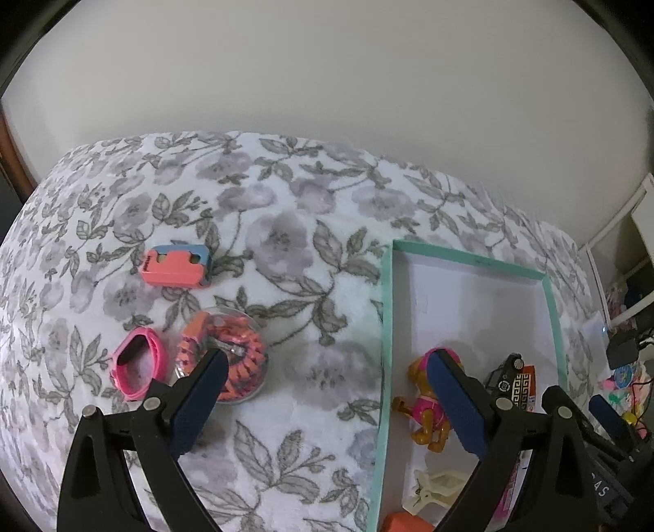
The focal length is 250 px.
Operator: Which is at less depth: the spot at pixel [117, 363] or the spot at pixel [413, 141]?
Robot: the spot at pixel [117, 363]
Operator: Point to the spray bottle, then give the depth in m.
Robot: There isn't a spray bottle in this view.
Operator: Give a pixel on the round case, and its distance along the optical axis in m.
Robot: [233, 359], 0.156 metres
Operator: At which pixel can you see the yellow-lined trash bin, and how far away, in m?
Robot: I don't see a yellow-lined trash bin.
